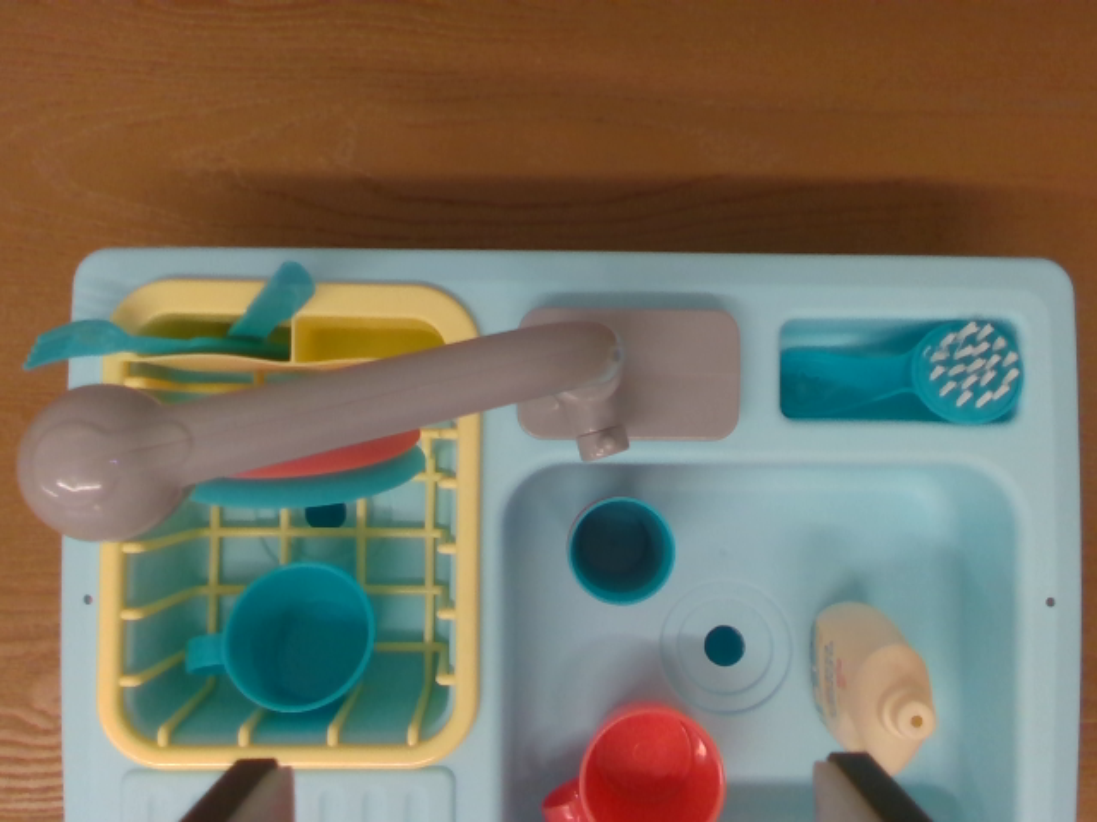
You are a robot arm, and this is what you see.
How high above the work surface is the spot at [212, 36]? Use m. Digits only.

0.000

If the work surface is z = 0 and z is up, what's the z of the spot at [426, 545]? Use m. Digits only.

0.038

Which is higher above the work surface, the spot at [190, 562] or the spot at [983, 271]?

spot at [983, 271]

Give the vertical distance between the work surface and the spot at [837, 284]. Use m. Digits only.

0.100

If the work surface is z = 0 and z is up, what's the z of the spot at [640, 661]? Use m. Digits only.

0.030

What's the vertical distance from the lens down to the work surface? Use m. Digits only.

0.500

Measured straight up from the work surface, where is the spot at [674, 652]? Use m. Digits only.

0.029

